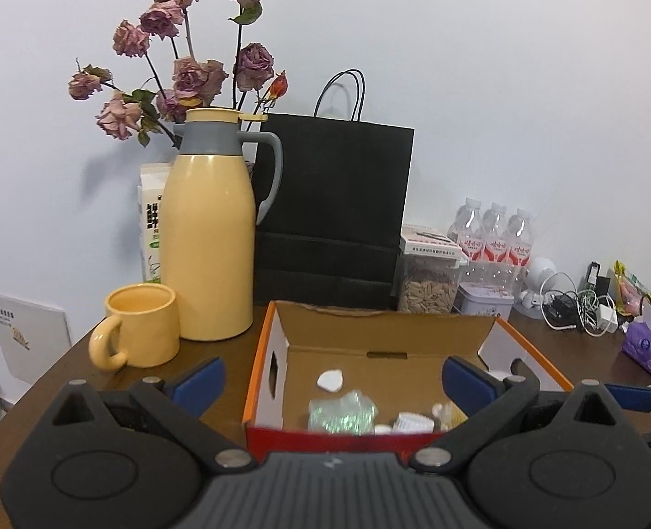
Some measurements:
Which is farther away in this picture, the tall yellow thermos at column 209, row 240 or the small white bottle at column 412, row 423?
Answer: The tall yellow thermos
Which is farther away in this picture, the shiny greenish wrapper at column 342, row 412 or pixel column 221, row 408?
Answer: Pixel column 221, row 408
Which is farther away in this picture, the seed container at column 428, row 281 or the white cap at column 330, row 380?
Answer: The seed container
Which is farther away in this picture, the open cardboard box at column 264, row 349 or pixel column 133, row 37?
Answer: Pixel column 133, row 37
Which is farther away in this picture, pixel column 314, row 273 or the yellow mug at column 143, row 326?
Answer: Pixel column 314, row 273
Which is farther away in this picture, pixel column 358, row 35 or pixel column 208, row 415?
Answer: Pixel column 358, row 35
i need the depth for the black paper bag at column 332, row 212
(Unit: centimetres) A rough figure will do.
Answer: 55cm
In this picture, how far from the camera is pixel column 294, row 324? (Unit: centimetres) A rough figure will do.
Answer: 44cm
